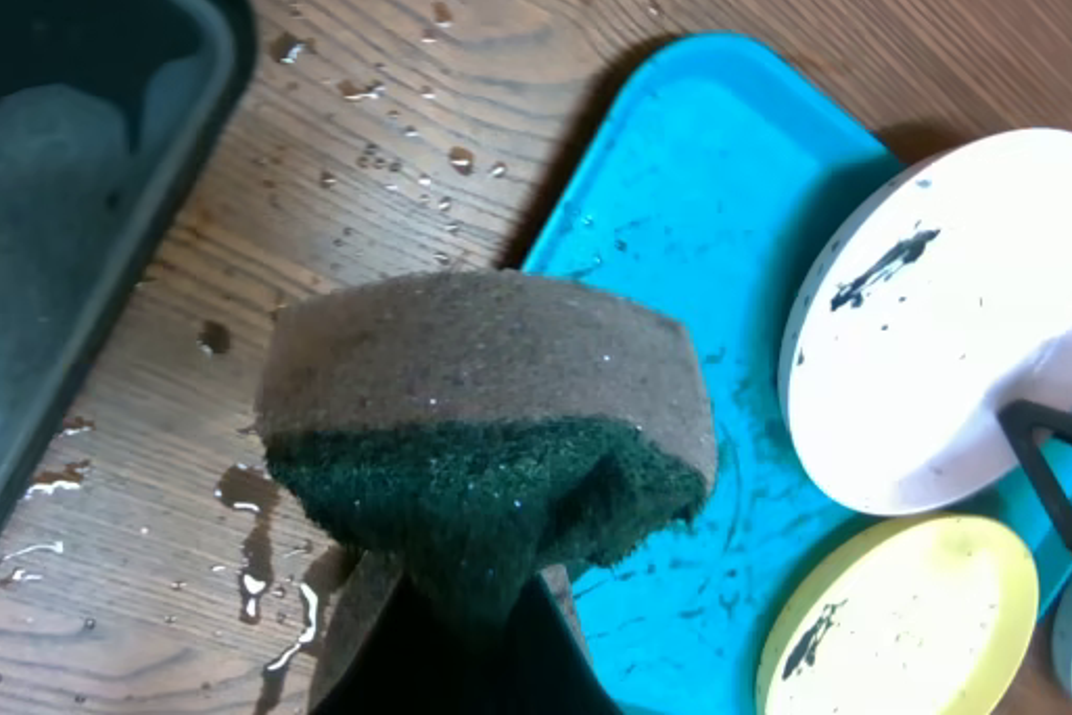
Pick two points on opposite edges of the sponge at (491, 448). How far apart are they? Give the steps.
Physical size ≈ 3.7 cm
Opposite edges: (448, 274), (525, 582)
Size in pixels = sqrt((525 - 448)^2 + (582 - 274)^2) = 317 px
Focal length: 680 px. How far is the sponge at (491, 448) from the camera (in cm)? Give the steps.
Distance from the camera = focal length * physical size / size in pixels = 680 * 3.7 / 317 = 7.9 cm
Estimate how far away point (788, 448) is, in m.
0.33
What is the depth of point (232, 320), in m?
0.24
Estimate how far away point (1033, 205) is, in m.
0.30
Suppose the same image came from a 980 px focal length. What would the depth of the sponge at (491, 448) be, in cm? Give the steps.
Distance from the camera = focal length * physical size / size in pixels = 980 * 3.7 / 317 = 11.4 cm
